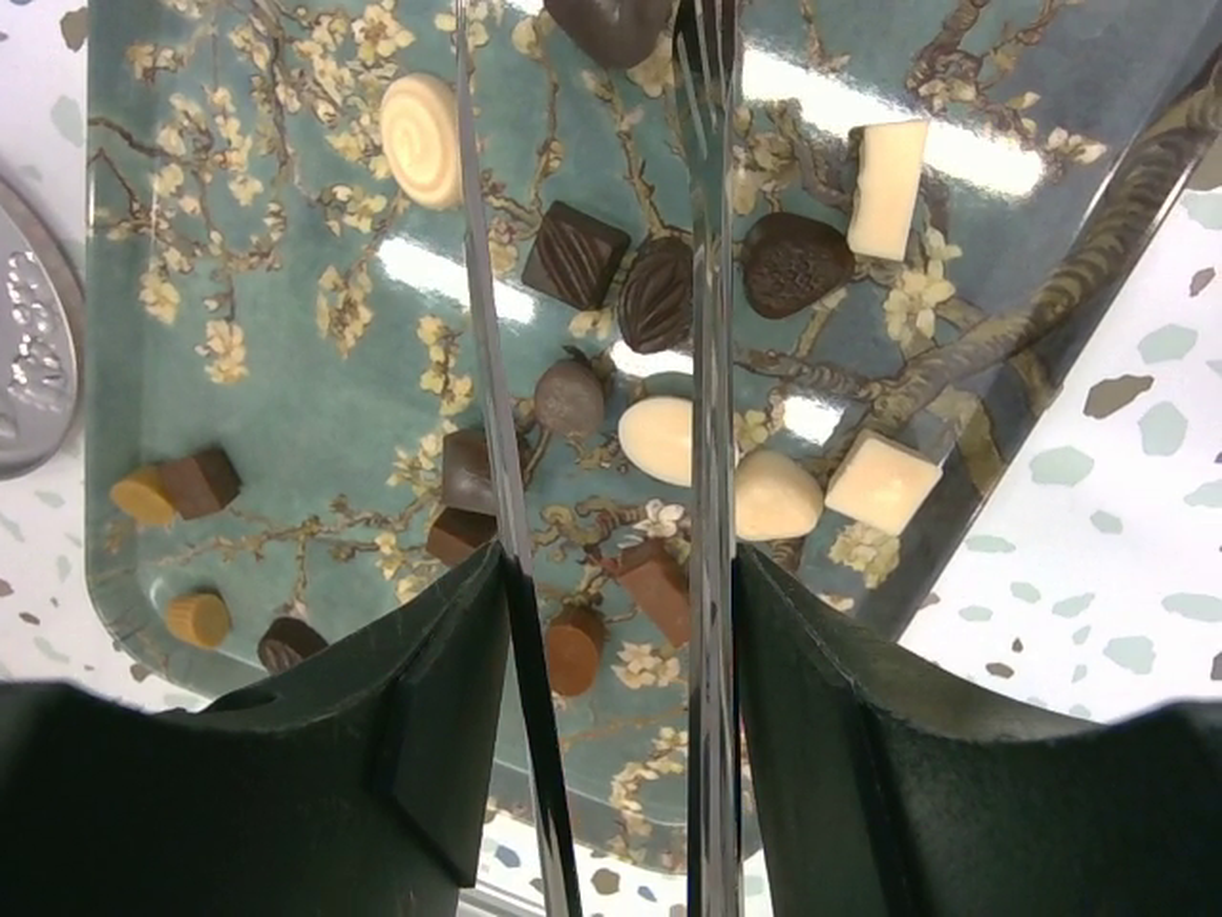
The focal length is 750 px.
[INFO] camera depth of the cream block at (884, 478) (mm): 235
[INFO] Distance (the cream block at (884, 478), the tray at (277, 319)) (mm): 214
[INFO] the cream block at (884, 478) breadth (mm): 28
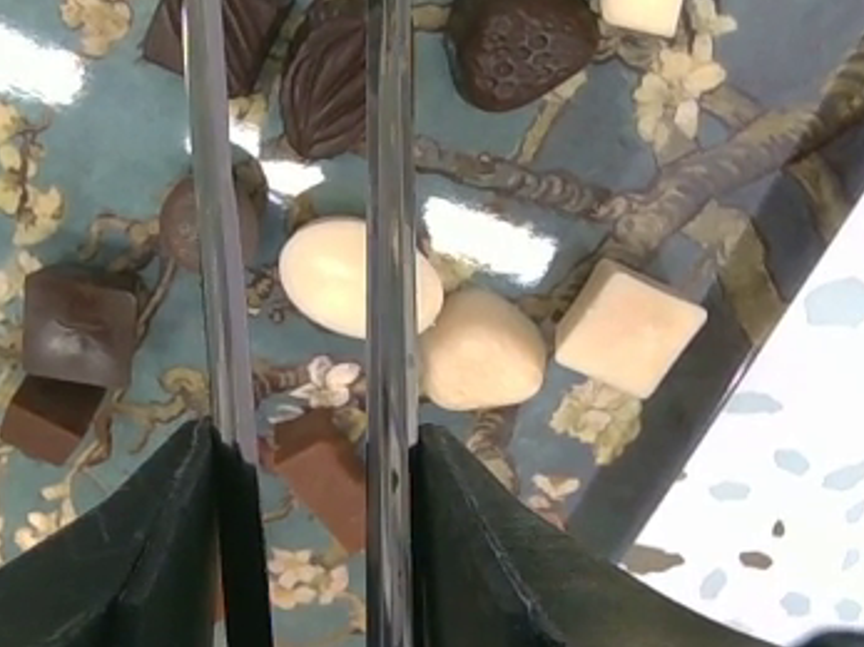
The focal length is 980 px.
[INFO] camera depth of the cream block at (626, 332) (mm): 233
